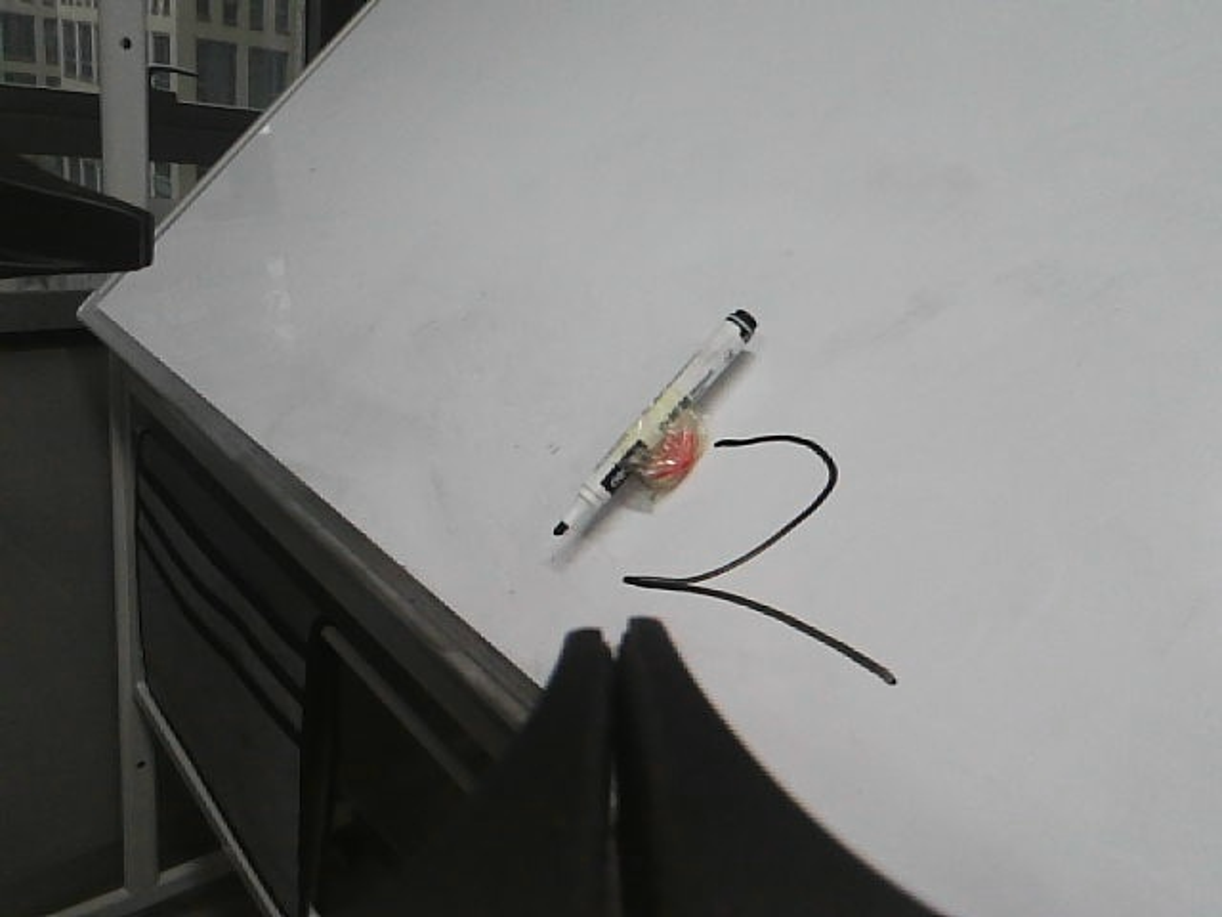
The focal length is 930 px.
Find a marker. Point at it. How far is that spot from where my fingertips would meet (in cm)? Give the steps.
Where the fingertips would meet: at (624, 692), depth ≈ 11.7 cm
Marker: at (732, 335), depth ≈ 44.5 cm
Forward = object depth − fingertip depth = 44.5 − 11.7 = 32.8 cm
Right of the fingertips ≈ 5.3 cm
Down from the fingertips ≈ -8.1 cm
Total distance = √(forward² + right² + down²) = √(32.8² + 5.3² + (-8.1)²) = 34.2 cm
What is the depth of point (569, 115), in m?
0.653
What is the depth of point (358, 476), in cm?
55.3
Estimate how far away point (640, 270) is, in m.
0.531
